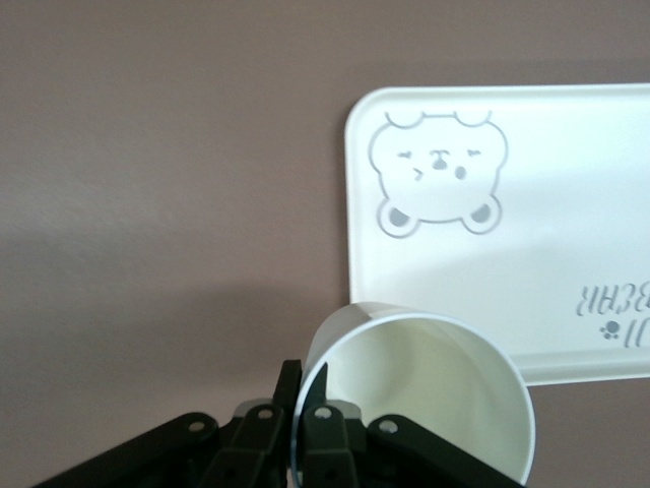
### Is it the case that the surface at <333, 402> lies farther from the camera than the surface at <452, 52>?
nope

### Determine the distance from the tray at pixel <529, 244> to the surface at <333, 402>. [centimeters] Reply in plain English.
The estimated distance from the surface at <333, 402> to the tray at pixel <529, 244> is 23.2 centimetres.

### Find the distance between the tray at pixel <529, 244> and the camera. [centimeters] Reply in plain English.
The camera is separated from the tray at pixel <529, 244> by 29.8 centimetres.

### Farther one, the surface at <80, 135> or the surface at <343, 382>? Reply in plain English.
Of the pair the surface at <80, 135> and the surface at <343, 382>, the one farther out is the surface at <80, 135>.

### How far from the camera would you say the surface at <573, 47> is? [centimeters] Reply in plain English.
The camera is separated from the surface at <573, 47> by 28.7 centimetres.

### the depth at the surface at <200, 235>? [centimeters] Reply in plain English.
The surface at <200, 235> is at a depth of 28.2 centimetres.

